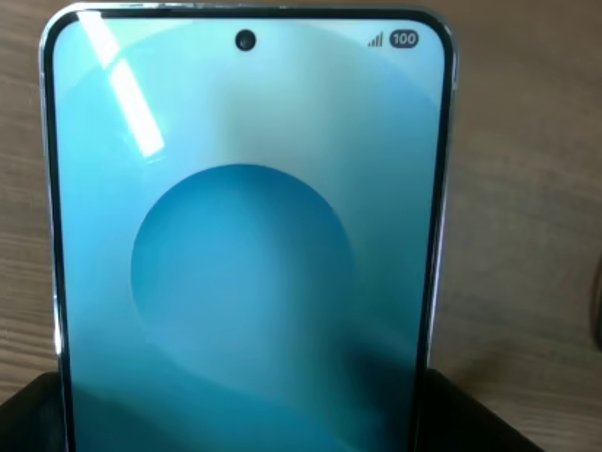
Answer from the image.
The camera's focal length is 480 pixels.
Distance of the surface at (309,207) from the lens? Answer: 8.3 centimetres
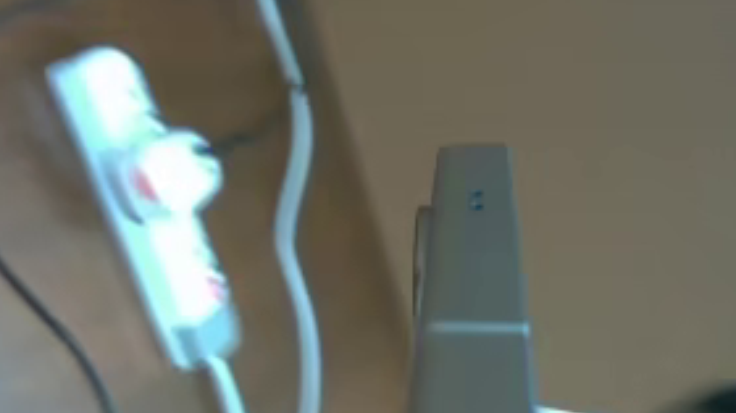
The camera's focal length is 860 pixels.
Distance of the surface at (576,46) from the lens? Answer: 85.9 centimetres
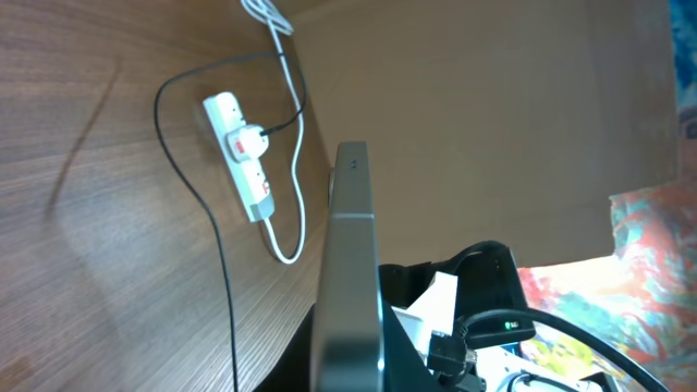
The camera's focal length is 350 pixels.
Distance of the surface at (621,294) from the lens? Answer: 207.9 centimetres
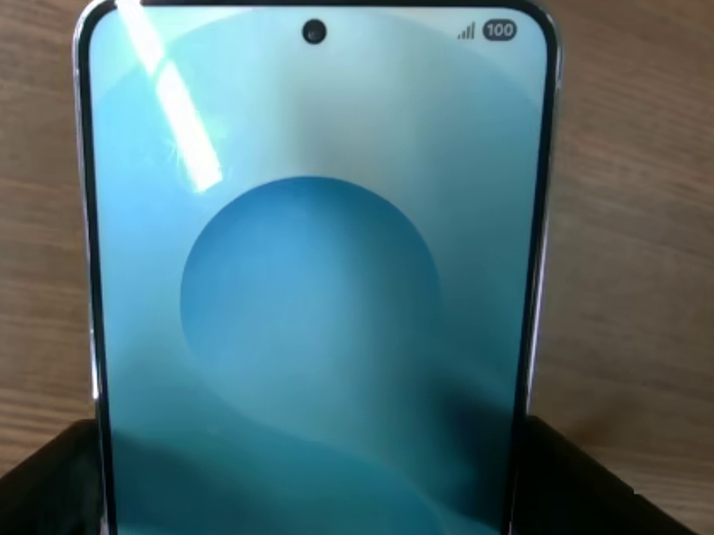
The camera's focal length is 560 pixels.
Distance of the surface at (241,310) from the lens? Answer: 8.5 centimetres
